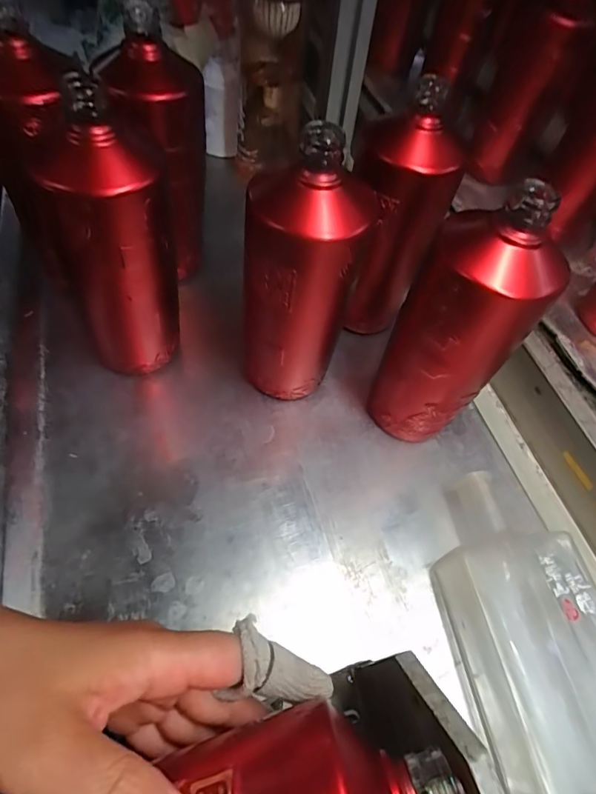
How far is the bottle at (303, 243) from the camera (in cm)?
34.1
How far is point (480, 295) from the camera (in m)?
0.301
